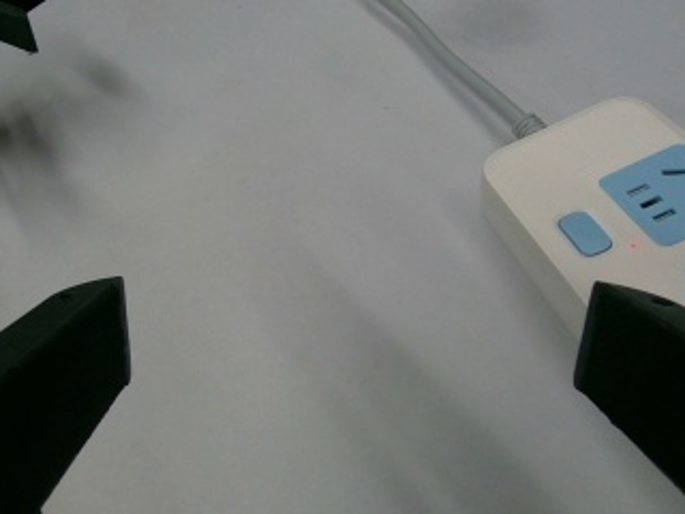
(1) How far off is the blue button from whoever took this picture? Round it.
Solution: About 17 cm.
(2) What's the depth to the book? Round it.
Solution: Not in view.
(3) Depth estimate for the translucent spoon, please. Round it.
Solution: Translucent spoon not found.
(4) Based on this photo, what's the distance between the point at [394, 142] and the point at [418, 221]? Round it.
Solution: About 5 cm.
